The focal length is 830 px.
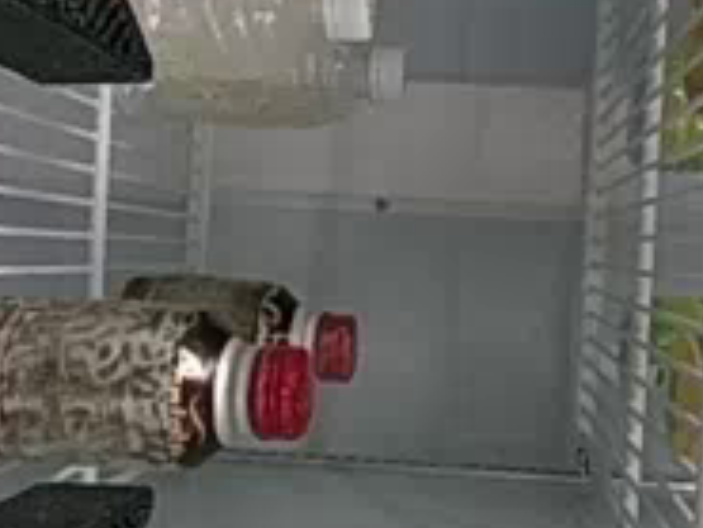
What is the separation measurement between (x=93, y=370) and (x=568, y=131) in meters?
0.38

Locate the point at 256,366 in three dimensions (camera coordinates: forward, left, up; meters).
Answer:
(0.324, 0.036, -0.040)

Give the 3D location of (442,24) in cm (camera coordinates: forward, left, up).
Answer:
(58.9, -6.6, 17.1)

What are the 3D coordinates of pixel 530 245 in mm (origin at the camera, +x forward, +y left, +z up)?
(586, -129, 14)

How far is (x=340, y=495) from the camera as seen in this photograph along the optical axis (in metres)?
0.51

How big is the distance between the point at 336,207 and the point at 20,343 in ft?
1.04

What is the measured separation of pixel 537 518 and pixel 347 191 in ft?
0.86

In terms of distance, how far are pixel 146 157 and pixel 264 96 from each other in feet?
0.48

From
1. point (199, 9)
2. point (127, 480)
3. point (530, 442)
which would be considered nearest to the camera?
point (199, 9)

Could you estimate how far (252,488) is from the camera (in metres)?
0.53

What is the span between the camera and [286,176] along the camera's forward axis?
23.95 inches

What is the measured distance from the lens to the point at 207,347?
0.32 meters

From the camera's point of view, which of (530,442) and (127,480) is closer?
(127,480)

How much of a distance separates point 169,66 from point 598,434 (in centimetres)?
35.7

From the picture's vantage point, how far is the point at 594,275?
562 millimetres

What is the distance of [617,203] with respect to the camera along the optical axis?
1.787 ft

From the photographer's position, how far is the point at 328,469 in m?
0.57

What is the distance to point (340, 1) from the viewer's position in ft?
1.03

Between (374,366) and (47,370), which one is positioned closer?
(47,370)

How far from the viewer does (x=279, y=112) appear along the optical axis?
444 mm

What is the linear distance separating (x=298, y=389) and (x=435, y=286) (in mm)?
290

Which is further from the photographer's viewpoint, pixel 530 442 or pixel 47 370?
pixel 530 442

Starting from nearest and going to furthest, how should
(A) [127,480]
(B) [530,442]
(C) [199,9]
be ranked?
1. (C) [199,9]
2. (A) [127,480]
3. (B) [530,442]
